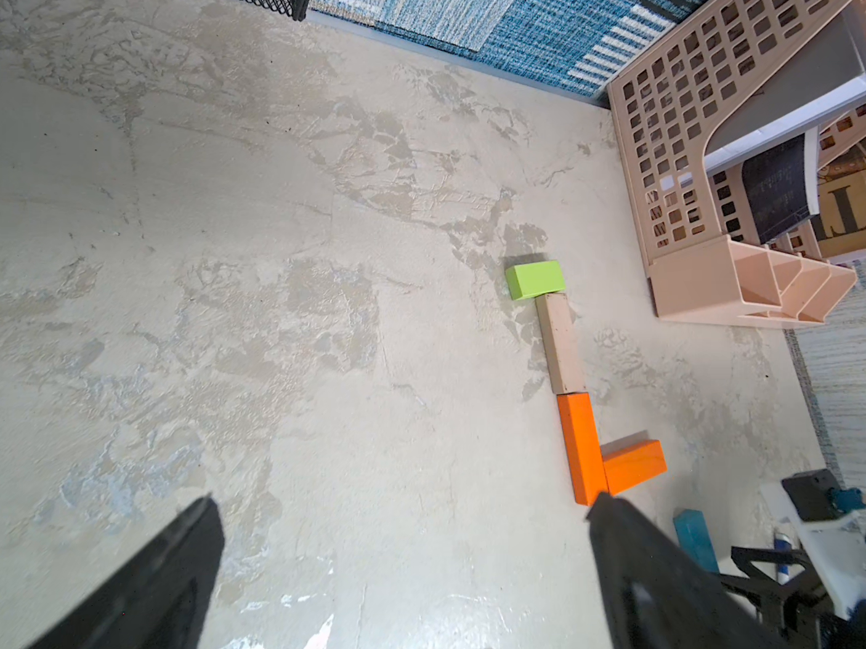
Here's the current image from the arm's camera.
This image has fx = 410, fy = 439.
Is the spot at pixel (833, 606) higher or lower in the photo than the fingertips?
In the photo, the spot at pixel (833, 606) appears lower than the fingertips.
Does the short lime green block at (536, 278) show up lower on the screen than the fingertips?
No.
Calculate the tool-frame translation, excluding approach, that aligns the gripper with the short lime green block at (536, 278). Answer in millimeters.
You'd move 109 mm right and 85 mm down.
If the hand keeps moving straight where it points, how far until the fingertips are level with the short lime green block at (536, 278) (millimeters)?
About 296 mm.
